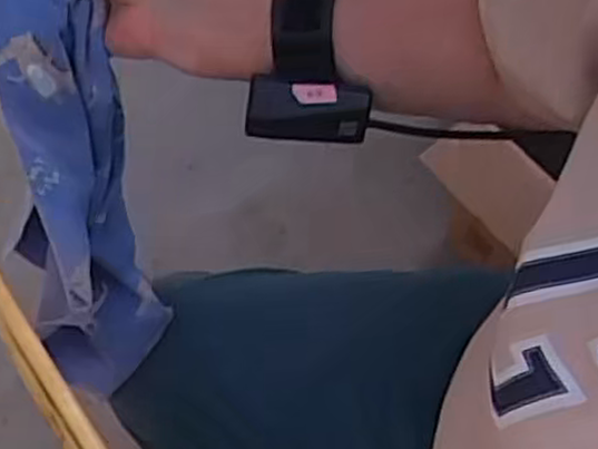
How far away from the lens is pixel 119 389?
0.61m

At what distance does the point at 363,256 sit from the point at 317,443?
578mm

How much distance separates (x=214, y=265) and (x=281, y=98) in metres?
0.70

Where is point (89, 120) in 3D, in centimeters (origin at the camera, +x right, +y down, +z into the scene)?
(-13.8, -6.8, 53.8)

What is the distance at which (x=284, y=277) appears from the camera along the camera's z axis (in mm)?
621

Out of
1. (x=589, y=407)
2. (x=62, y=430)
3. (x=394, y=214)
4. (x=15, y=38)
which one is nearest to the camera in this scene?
(x=589, y=407)

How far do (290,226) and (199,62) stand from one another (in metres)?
0.63

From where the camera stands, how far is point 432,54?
0.46m

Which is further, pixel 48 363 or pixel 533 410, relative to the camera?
pixel 48 363

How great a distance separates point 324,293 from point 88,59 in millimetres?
233

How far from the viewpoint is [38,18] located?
50.2 cm

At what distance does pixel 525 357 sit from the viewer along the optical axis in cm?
30.8

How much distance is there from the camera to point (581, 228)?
12.16 inches

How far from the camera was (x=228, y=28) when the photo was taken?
482mm

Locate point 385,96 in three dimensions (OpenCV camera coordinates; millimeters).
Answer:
(50, -74, 483)

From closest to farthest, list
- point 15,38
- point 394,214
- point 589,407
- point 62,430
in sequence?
1. point 589,407
2. point 62,430
3. point 15,38
4. point 394,214

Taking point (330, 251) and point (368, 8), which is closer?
point (368, 8)

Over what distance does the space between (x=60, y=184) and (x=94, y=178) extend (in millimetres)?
26

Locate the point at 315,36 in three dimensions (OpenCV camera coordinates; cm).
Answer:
(0.9, -10.6, 46.6)

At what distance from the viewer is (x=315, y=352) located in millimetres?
592

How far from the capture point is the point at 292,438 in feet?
1.91

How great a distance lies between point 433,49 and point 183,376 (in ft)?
0.97

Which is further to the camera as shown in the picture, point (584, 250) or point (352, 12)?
point (352, 12)
